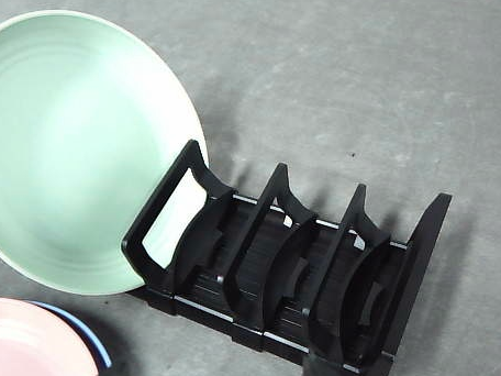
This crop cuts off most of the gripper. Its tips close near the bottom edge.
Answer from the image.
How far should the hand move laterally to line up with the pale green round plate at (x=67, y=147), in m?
0.108 meters to the left.
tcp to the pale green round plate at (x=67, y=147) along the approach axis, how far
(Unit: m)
0.266 meters.
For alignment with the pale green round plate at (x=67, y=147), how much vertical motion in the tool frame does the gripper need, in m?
0.014 meters up.
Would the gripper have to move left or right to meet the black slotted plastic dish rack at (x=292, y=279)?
Right.
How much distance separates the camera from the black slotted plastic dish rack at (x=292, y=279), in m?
0.367 meters.
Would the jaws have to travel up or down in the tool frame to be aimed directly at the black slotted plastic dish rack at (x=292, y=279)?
Down.
